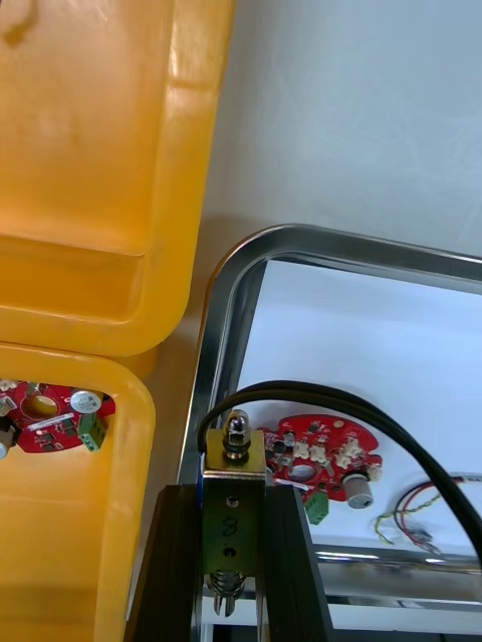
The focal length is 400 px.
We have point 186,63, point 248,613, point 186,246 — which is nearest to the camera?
point 186,63

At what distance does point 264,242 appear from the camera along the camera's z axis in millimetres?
171

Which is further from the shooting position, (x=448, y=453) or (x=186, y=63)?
(x=448, y=453)

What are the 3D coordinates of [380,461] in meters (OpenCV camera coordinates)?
(0.094, 0.095, 0.247)

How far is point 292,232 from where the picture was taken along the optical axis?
17.0 cm

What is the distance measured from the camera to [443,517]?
0.290 metres

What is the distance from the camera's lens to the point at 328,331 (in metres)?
0.221

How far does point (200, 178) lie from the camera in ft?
0.405

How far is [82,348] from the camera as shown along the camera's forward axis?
0.145 meters

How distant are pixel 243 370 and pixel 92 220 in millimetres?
114

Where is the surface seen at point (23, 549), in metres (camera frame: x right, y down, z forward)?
(-0.147, 0.168, 0.275)

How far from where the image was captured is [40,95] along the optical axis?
168 millimetres

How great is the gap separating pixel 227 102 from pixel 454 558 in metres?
0.363

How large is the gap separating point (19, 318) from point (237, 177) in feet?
0.374

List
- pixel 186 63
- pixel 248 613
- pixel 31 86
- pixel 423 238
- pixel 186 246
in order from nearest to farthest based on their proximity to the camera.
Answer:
pixel 186 63, pixel 186 246, pixel 31 86, pixel 423 238, pixel 248 613

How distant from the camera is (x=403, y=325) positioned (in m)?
0.223

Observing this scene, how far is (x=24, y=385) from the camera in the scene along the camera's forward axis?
209 millimetres

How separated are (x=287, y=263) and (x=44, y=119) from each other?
130 millimetres

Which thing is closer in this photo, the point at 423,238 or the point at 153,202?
the point at 153,202

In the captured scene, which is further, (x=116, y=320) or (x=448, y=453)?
(x=448, y=453)

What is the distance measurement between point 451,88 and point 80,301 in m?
0.189

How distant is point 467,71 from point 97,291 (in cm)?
19.1

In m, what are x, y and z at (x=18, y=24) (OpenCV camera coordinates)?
(-0.086, -0.116, 0.157)
